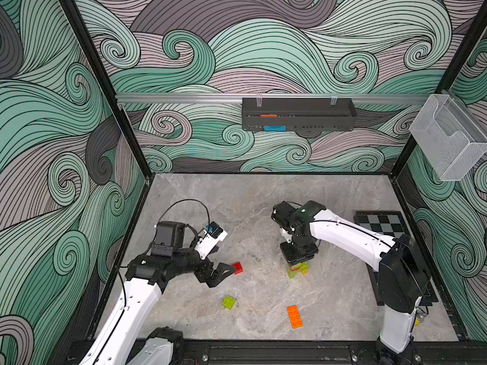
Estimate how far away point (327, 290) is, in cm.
88.5
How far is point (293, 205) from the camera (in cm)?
71.9
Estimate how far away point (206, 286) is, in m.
0.895
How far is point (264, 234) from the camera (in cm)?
102.3
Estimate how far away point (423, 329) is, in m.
0.802
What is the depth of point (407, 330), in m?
0.575
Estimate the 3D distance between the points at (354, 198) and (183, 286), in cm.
78.1
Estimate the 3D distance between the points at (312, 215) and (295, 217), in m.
0.045
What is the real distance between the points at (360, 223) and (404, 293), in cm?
55.4
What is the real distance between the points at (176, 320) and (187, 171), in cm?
68.9
